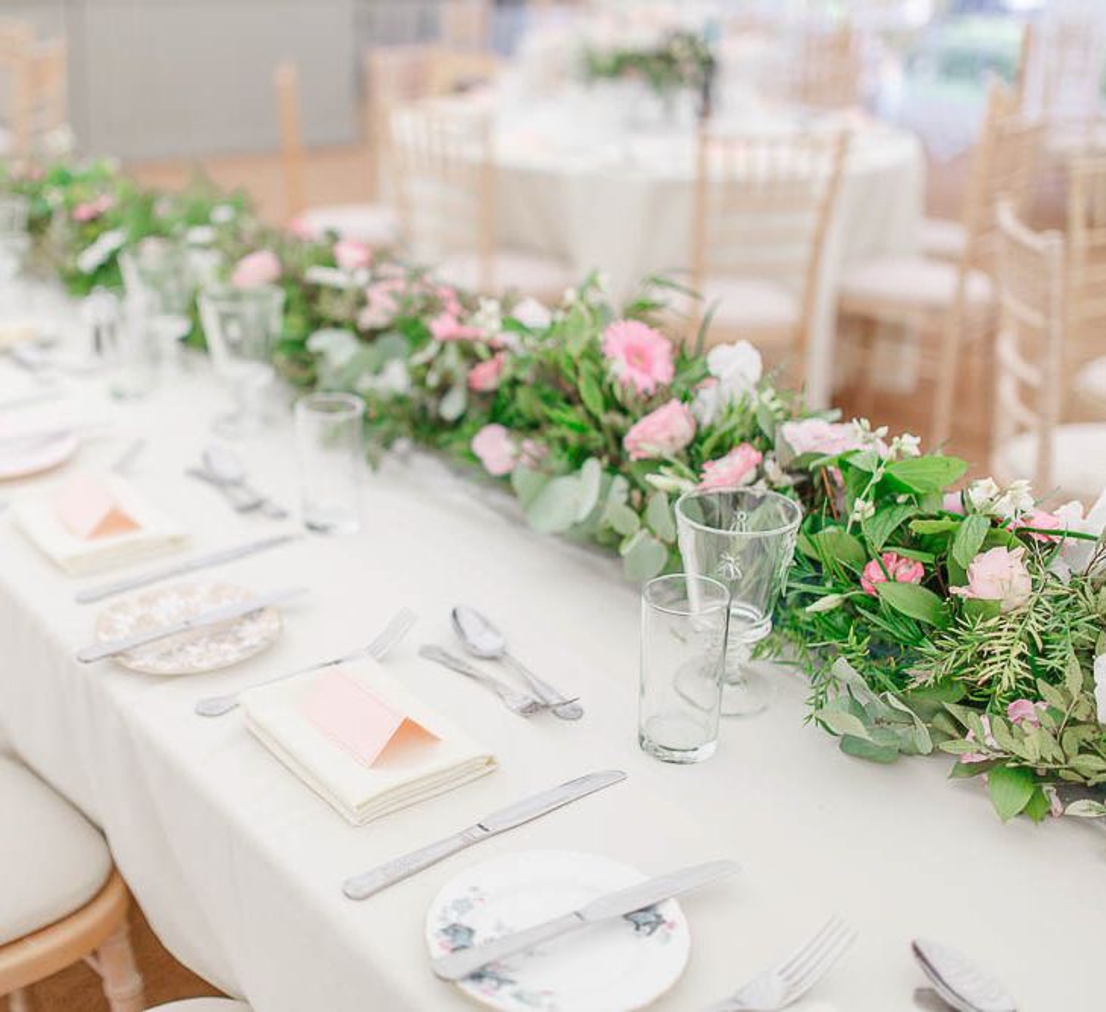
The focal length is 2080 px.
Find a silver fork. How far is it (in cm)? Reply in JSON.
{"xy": [345, 659], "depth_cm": 158.5}
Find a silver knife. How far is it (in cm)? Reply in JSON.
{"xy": [580, 918], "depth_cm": 129.5}
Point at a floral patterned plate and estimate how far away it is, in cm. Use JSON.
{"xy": [187, 644], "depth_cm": 160.8}
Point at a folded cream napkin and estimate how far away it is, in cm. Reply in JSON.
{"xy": [363, 739], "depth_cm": 145.3}
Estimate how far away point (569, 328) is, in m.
1.83
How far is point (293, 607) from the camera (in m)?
1.68
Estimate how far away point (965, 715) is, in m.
1.44
